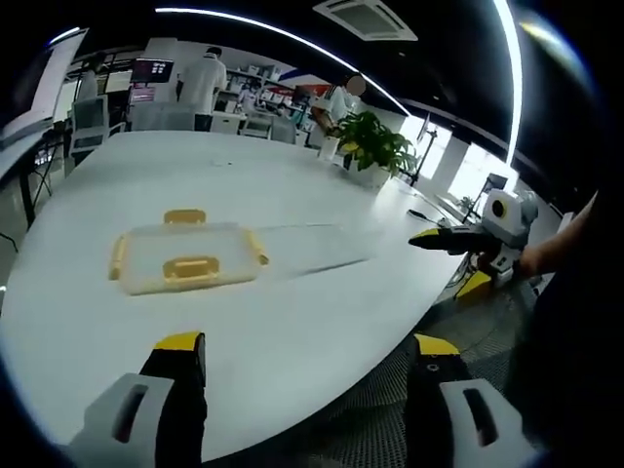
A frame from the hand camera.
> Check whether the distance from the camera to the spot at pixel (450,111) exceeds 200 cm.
yep
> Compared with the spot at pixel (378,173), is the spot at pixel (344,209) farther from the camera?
nope
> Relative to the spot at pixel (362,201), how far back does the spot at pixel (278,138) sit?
178.2 cm
